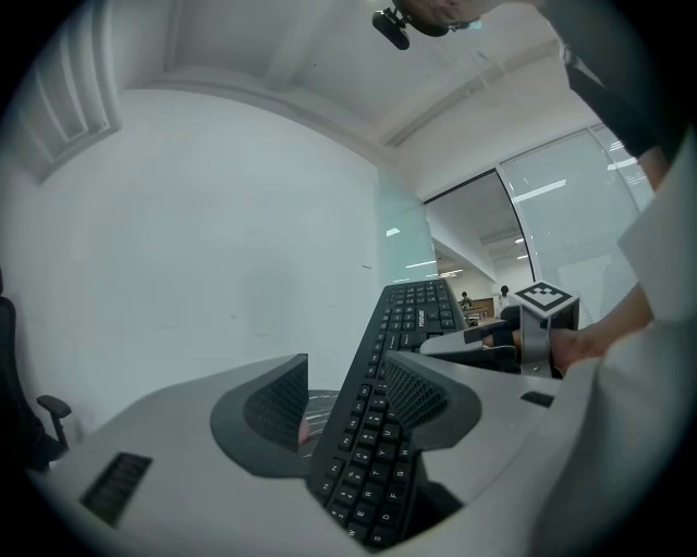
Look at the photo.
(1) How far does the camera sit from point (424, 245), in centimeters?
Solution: Close to 167.8 centimeters.
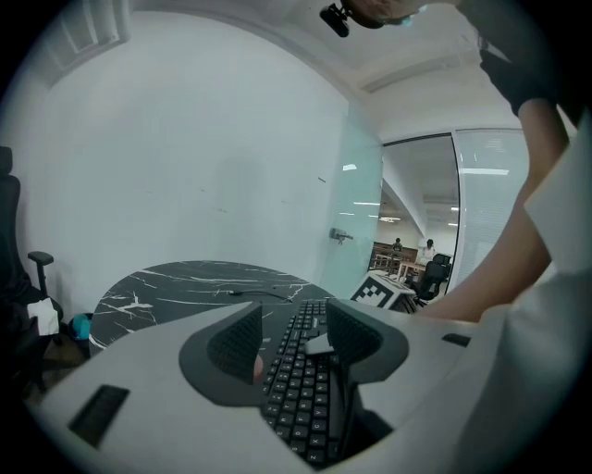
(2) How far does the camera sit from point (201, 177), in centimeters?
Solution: Close to 61.9 centimeters.
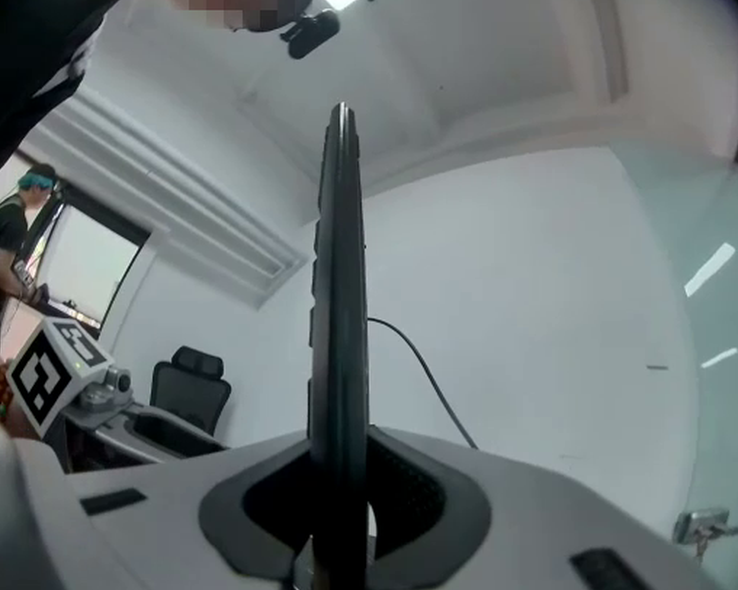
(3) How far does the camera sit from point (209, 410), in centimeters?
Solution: Close to 109.0 centimeters.
